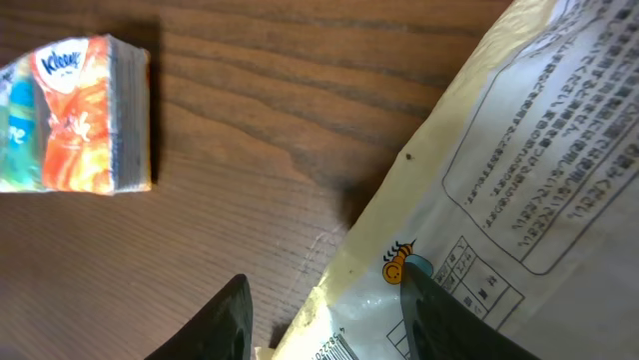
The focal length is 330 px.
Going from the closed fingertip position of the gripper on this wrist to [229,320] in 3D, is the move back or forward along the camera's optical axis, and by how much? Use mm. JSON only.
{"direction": "back", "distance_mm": 20}

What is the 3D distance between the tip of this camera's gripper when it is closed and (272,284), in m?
0.055

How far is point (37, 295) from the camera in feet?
0.770

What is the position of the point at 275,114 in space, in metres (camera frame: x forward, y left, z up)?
(0.138, 0.018, 0.027)

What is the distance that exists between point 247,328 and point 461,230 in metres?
0.069

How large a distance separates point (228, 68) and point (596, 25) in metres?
0.131

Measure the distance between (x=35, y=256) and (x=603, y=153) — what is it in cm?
32.2

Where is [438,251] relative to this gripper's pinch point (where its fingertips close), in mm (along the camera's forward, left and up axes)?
(7, -39, 12)

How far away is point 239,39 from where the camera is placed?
0.474 ft

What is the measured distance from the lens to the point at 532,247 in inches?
3.51

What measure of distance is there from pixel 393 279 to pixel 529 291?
3.9 cm

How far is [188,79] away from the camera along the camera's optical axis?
15.9 centimetres

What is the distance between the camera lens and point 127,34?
0.576 feet

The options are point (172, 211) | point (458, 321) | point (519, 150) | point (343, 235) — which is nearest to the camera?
point (458, 321)

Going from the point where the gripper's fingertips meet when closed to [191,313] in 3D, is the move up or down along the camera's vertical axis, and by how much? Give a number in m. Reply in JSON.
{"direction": "down", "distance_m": 0.035}

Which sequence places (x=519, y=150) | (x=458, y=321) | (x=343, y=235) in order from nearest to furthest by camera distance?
(x=458, y=321), (x=519, y=150), (x=343, y=235)

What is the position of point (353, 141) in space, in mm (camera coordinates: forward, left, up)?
(124, -14, 14)

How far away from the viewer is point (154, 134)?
0.561ft

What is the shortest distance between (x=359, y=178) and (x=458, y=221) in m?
0.039

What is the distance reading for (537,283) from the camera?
89mm

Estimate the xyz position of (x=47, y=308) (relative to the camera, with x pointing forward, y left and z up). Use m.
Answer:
(0.230, 0.193, -0.093)

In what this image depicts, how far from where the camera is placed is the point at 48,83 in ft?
0.521

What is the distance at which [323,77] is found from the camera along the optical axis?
0.419ft

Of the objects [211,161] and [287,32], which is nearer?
[287,32]

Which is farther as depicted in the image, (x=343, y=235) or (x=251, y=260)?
(x=251, y=260)

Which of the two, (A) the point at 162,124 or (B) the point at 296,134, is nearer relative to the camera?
(B) the point at 296,134

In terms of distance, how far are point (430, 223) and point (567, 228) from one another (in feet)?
0.115
